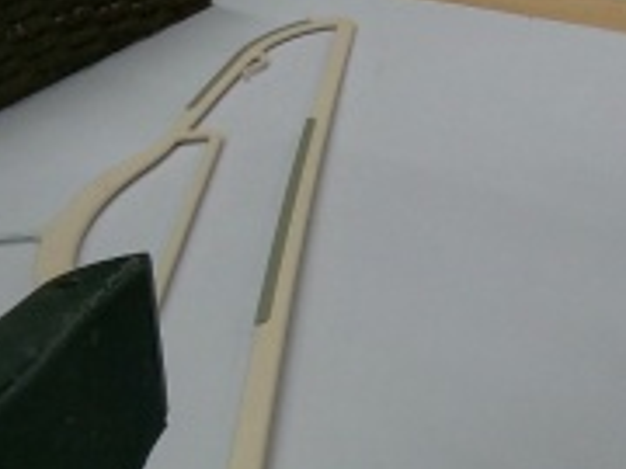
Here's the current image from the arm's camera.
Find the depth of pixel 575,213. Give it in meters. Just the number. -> 0.306
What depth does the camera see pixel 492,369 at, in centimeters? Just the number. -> 25.4
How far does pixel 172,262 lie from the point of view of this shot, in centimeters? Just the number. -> 33.9
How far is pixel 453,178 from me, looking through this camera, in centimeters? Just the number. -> 34.3
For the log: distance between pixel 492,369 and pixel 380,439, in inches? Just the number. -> 1.8
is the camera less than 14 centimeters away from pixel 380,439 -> no
